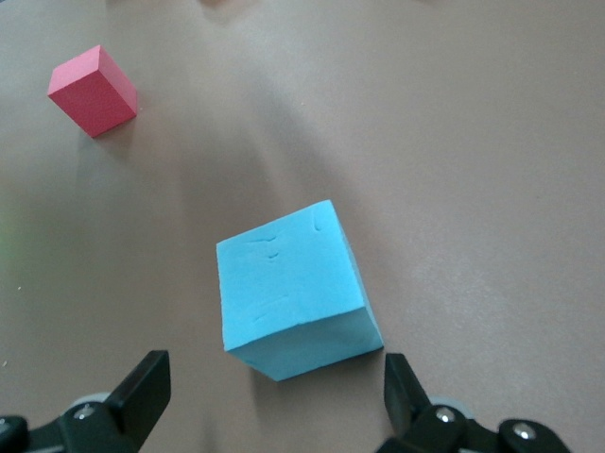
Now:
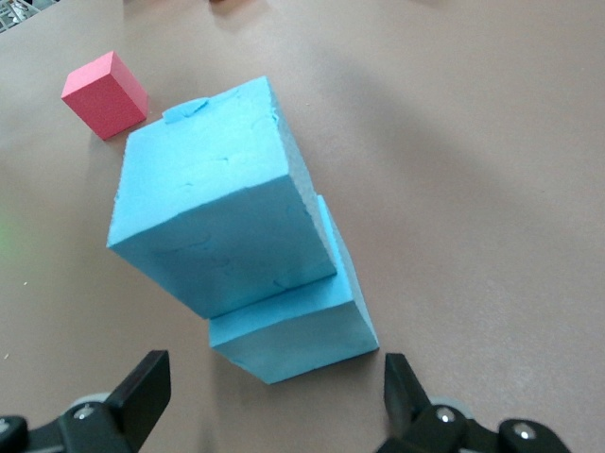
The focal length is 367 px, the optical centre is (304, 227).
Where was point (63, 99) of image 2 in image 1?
[50, 96]
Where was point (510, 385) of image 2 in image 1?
[508, 388]
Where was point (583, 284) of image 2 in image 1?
[576, 290]
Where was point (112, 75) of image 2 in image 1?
[100, 71]
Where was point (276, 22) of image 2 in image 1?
[267, 15]
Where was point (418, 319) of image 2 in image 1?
[419, 324]
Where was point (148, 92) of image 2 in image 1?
[137, 88]
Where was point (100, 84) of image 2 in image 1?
[88, 81]
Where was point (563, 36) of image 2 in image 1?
[556, 38]
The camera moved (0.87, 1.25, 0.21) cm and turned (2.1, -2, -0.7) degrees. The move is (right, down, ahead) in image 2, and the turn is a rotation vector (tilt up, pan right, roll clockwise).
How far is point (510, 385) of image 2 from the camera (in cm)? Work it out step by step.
In image 1: (508, 388)
Lens distortion: small
Without the rotation = (508, 388) rotated by (-2.1, 2, 0.7) degrees = (527, 411)
Shift in y = 411 - 385 = 26 px
Pixels from centre = 411 - 227 = 184 px
Depth = (focal length * move down - pixels from centre * move ahead) / shift = (367 * 1.25 - 184 * 0.21) / 26 = (458.75 - 38.64) / 26 = 420.11 / 26 = 16.2 cm
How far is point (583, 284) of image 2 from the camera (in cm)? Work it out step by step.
In image 1: (576, 290)
Lens distortion: small
Without the rotation = (576, 290) rotated by (-2.1, 2, 0.7) degrees = (598, 309)
Shift in y = 309 - 284 = 25 px
Pixels from centre = 309 - 227 = 82 px
Depth = (focal length * move down - pixels from centre * move ahead) / shift = (367 * 1.25 - 82 * 0.21) / 25 = (458.75 - 17.22) / 25 = 441.53 / 25 = 17.7 cm
